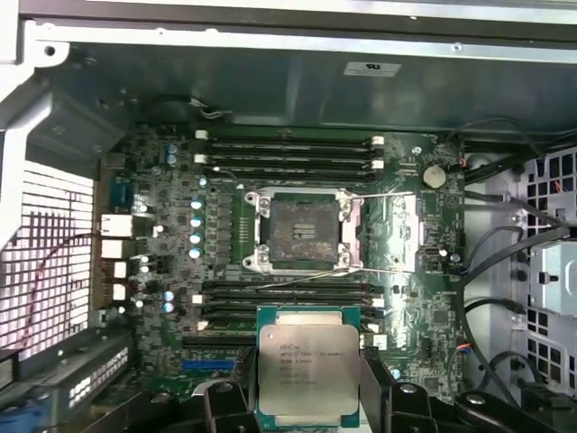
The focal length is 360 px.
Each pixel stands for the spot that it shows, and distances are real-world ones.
Prompt: What is the Euclidean distance between pixel (238,390) and pixel (176,51)? Roughly is fine.
Response: Approximately 15 cm.

Prompt: Is pixel (279,363) or is pixel (148,96) the farther one from the camera?
Response: Looks like pixel (148,96).

Prompt: distance camera pixel (287,37)
Roughly is fine.
Response: Around 16 cm.

